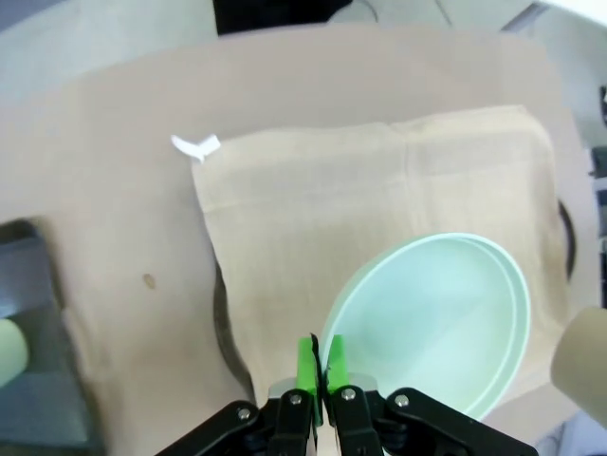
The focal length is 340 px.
The additional distance from the camera to the surface at (458, 130), beyond the mint green bowl located at (446, 324), is 18.8 cm.
The estimated depth of the surface at (441, 383) from the camera is 16.2 cm.
From the mint green bowl located at (446, 324) to the surface at (283, 319) it is 18.2 cm.
A straight line from the surface at (42, 430) to the surface at (458, 130) would be 58.3 cm long.
The surface at (173, 87) has a depth from the camera of 31.2 cm.
The distance between the camera and the surface at (126, 105) comes out to 30.1 cm.
The surface at (126, 105) lies at a distance from the surface at (173, 87) of about 5.1 cm.
